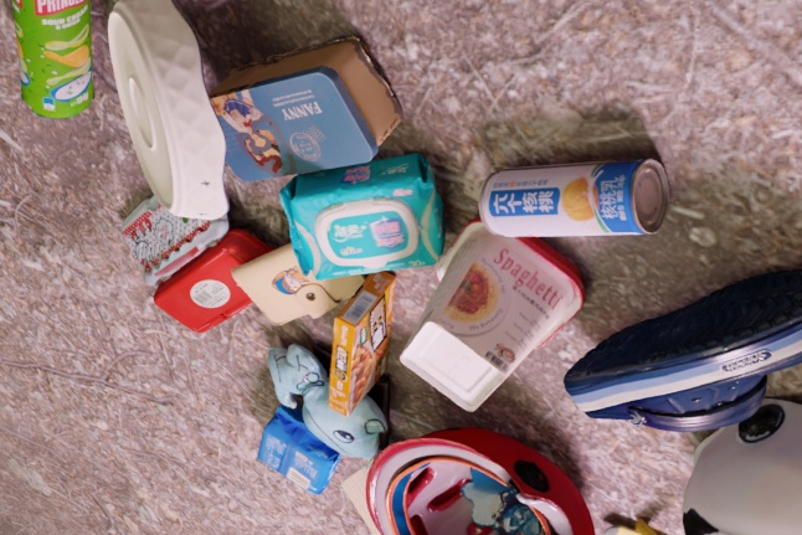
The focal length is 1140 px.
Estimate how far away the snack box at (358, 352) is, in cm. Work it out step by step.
Edges: (366, 275), (351, 412)
True size ≈ 13.4 cm
Size in pixels = sqrt((366 - 351)^2 + (412 - 275)^2) = 138 px
Distance = focal length * true size / size in pixels = 1140 * 13.4 / 138 = 110.7 cm
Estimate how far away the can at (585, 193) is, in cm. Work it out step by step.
Edges: (478, 202), (670, 196)
True size ≈ 14.1 cm
Size in pixels = sqrt((670 - 478)^2 + (202 - 196)^2) = 192 px
Distance = focal length * true size / size in pixels = 1140 * 14.1 / 192 = 83.7 cm
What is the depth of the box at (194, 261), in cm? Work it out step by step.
Edges: (124, 219), (251, 304)
True size ≈ 15.9 cm
Size in pixels = sqrt((251 - 124)^2 + (304 - 219)^2) = 153 px
Distance = focal length * true size / size in pixels = 1140 * 15.9 / 153 = 118.5 cm
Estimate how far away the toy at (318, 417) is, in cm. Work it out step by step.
Edges: (267, 357), (381, 446)
True size ≈ 15.6 cm
Size in pixels = sqrt((381 - 267)^2 + (446 - 357)^2) = 145 px
Distance = focal length * true size / size in pixels = 1140 * 15.6 / 145 = 122.6 cm
